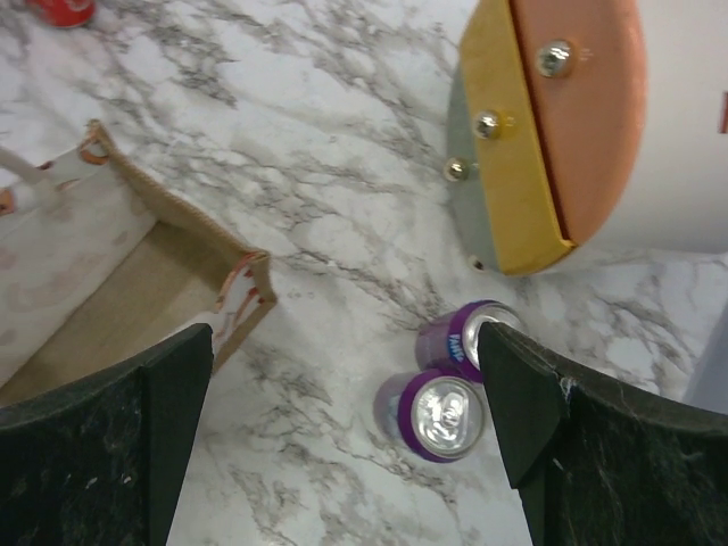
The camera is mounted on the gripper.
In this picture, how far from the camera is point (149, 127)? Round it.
About 17 inches
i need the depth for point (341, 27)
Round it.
About 20 inches
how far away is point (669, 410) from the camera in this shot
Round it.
About 3 inches
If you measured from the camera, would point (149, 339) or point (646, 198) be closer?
Point (646, 198)
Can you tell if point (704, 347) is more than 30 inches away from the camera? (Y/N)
N
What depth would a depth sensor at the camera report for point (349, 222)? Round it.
About 18 inches
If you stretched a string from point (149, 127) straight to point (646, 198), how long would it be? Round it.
About 17 inches
